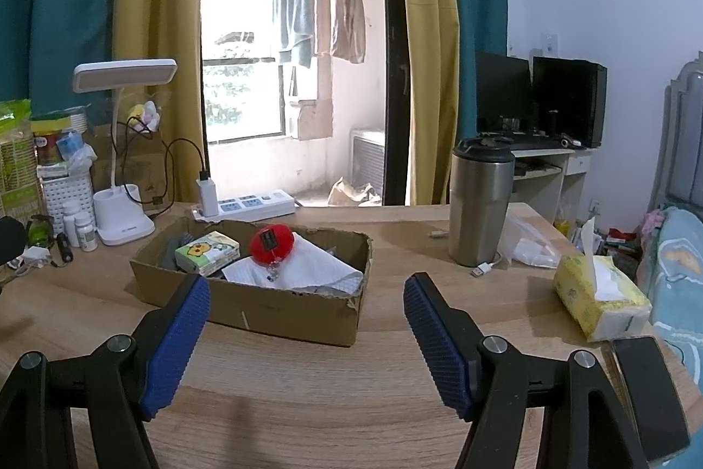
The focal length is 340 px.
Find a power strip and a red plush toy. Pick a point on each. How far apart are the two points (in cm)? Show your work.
Power strip: at (252, 204), depth: about 60.5 cm
Red plush toy: at (272, 246), depth: about 35.8 cm
Gap in the image plane: about 6.9 cm
Depth gap = 60.5 - 35.8 = 24.7 cm
Total distance = sqrt(gap in the image plane^2 + depth gap^2) = sqrt(6.9^2 + 24.7^2) = 25.6 cm
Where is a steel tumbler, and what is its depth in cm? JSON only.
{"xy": [481, 201], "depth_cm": 38.2}
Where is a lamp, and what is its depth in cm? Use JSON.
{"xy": [121, 217], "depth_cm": 53.6}
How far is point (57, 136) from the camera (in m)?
0.473
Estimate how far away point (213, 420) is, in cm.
21.8
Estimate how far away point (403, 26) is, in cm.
120.1
